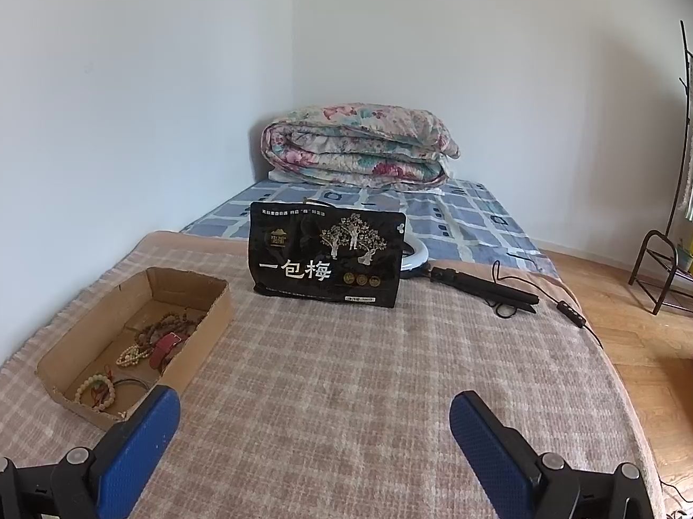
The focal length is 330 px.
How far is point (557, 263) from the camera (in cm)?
141.8
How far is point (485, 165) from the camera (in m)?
1.427
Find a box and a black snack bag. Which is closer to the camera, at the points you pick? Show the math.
Box: at (95, 342), depth ~ 38.5 cm
Black snack bag: at (307, 251), depth ~ 49.5 cm
Compare the depths: 38.5 < 49.5
Answer: box
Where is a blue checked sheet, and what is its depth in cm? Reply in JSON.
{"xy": [460, 222], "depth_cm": 90.7}
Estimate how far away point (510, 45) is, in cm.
104.8
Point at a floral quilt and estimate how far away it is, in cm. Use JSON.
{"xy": [375, 146], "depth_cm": 110.4}
